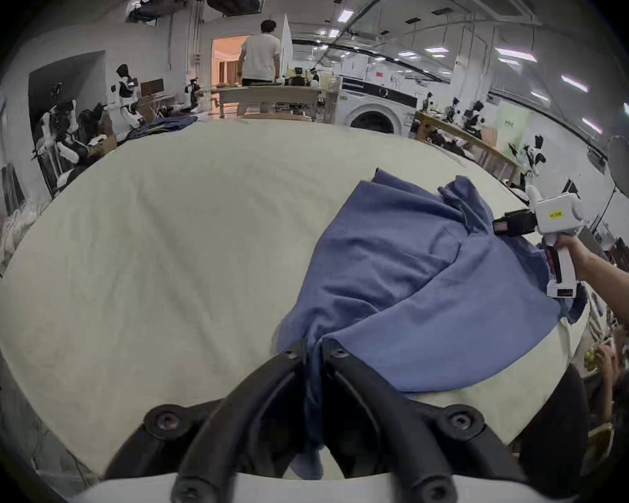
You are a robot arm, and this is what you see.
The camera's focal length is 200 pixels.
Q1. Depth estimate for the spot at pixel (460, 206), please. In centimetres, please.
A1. about 30.9 cm

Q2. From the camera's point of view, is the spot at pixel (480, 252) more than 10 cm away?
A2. yes

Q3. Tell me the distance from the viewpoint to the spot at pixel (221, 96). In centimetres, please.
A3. about 104.3 cm

